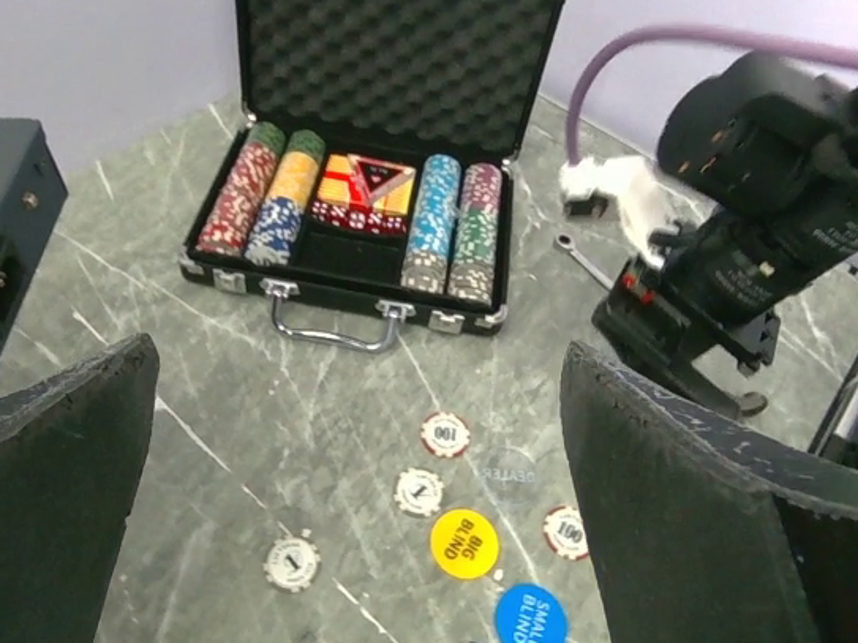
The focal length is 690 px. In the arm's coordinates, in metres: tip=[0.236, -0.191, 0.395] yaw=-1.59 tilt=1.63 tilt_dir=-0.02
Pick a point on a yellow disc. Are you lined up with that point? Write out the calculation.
Yellow disc: at (463, 539)
Spot straight below the gripper: below the picture
Offset right in the picture ≈ 0.096 m
Offset up in the picture ≈ 0.106 m
Picture right, in the arm's axes = (cos(yaw), sin(yaw)) = (cos(-1.59), sin(-1.59)) = (-0.019, -1.000)
Picture up, in the arm's axes = (-sin(yaw), cos(yaw)) = (1.000, -0.019)
Move = offset right · picture right + offset up · picture up = 0.096 · (-0.019, -1.000) + 0.106 · (1.000, -0.019) = (0.104, -0.098) m
Target = tip + move = (0.236, -0.191) + (0.104, -0.098) = (0.340, -0.289) m
Distance to move = √(0.104² + (-0.098)²) = 0.143 m
Lined up (within 0.02 m)? 0.143 ≥ 0.02, so no
